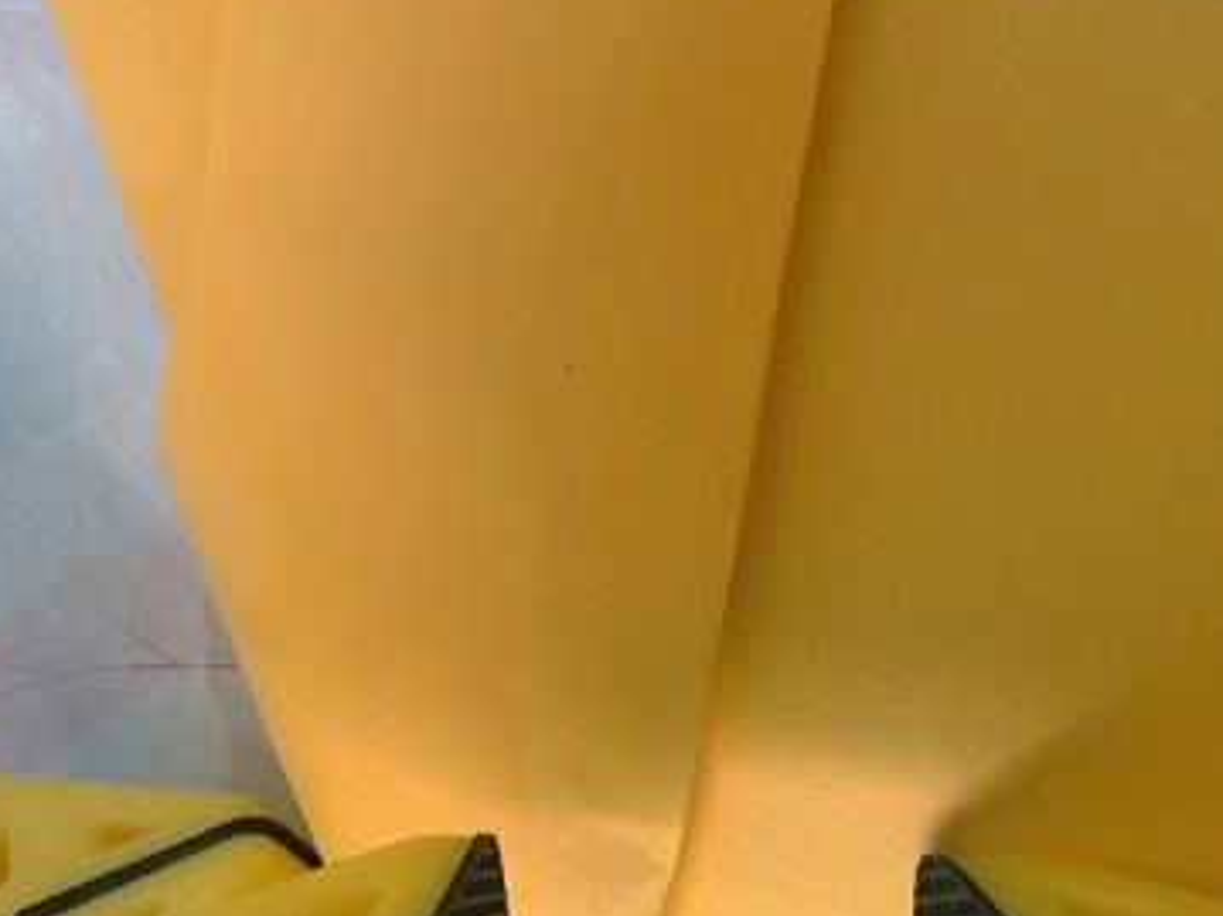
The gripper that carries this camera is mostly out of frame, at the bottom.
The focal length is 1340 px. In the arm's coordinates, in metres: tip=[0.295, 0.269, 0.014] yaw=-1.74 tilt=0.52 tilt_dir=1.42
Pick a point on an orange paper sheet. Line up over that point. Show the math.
Orange paper sheet: pixel (1125, 563)
Where the gripper would land: (756, 861)
Gap right in the picture ≈ 0.022 m
Gap up in the picture ≈ 0.032 m
Picture right, in the arm's axes = (cos(yaw), sin(yaw)) = (cos(-1.74), sin(-1.74)) = (-0.168, -0.986)
Picture up, in the arm's axes = (-sin(yaw), cos(yaw)) = (0.986, -0.168)
Move = gap right · picture right + gap up · picture up = 0.022 · (-0.168, -0.986) + 0.032 · (0.986, -0.168) = (0.028, -0.027) m
Target = tip + move = (0.295, 0.269) + (0.028, -0.027) = (0.323, 0.242) m
Length of the move = √(0.028² + (-0.027)²) = 0.039 m
Already lined up (within 0.02 m)? 0.039 ≥ 0.02, so no
